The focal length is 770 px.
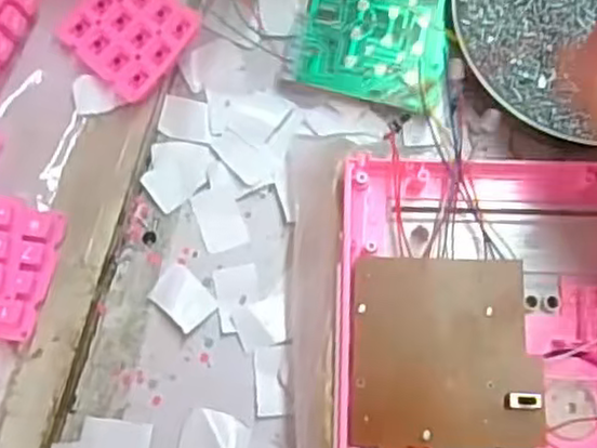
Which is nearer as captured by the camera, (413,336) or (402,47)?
(413,336)

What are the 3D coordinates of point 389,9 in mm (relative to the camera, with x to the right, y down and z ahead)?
(44, -103, 364)

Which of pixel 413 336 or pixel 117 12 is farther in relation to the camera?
pixel 117 12

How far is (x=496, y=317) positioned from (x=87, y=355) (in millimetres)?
179

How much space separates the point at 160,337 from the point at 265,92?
12.5 cm

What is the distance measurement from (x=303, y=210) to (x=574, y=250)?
0.117 meters

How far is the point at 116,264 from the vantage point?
357 mm

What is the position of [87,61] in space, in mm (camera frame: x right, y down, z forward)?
(-98, -76, 364)

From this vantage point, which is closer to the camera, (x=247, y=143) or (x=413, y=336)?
(x=413, y=336)

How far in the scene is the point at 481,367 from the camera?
299 mm

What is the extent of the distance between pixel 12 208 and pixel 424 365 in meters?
0.189

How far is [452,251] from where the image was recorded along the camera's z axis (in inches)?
12.19

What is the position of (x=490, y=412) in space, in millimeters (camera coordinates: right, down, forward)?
(74, 72, 292)

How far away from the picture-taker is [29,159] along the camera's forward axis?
367mm

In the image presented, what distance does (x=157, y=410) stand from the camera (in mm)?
342

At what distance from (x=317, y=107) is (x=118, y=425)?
169 millimetres

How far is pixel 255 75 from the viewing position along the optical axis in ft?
1.231

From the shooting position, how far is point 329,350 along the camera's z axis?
30.5 centimetres

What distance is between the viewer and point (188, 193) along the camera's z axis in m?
0.363

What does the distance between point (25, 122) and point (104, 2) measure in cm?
6.8

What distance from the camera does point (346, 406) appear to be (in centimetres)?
29.7
